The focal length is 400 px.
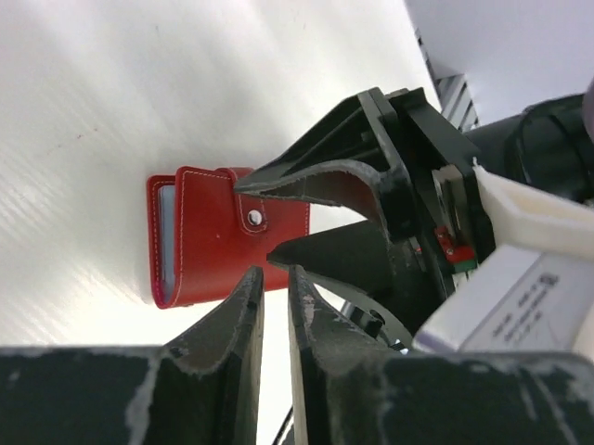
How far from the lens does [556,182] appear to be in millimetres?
139

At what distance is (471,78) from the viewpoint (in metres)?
0.540

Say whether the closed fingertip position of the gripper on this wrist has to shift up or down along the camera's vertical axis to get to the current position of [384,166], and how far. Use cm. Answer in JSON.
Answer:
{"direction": "up", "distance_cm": 3.9}

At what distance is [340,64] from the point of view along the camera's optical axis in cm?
33.8

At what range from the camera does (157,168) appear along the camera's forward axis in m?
0.218

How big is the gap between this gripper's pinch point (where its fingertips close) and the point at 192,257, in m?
0.080

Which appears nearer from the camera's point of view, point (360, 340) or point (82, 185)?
point (360, 340)

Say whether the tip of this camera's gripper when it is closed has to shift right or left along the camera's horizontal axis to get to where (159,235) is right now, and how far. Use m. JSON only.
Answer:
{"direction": "left", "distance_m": 0.066}

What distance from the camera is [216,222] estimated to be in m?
0.223

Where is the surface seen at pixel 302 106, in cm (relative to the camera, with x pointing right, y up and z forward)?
(0.3, 8.8, 30.5)

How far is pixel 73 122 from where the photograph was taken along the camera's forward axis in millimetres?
185

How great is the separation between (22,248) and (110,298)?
48mm

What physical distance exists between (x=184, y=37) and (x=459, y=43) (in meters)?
0.405

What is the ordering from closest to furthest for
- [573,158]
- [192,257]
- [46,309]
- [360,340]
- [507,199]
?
[360,340]
[507,199]
[573,158]
[46,309]
[192,257]

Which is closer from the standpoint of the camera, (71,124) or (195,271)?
(71,124)

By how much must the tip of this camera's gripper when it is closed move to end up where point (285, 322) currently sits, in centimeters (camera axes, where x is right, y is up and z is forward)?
(-0.1, -5.5, 14.7)

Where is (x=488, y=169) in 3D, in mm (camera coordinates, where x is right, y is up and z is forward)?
(68, 19, 144)

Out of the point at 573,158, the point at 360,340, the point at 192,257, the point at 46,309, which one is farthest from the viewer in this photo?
the point at 192,257

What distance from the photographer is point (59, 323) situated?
183 millimetres

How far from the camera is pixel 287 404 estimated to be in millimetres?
299

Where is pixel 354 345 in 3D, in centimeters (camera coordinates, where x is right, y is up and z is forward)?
(1.1, -2.3, 7.6)

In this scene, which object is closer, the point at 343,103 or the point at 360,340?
the point at 360,340

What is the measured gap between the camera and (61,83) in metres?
0.181

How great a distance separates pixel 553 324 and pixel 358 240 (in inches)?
5.18

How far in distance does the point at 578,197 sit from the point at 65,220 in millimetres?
209

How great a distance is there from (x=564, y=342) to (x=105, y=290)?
0.191m

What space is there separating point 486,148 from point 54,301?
195 mm
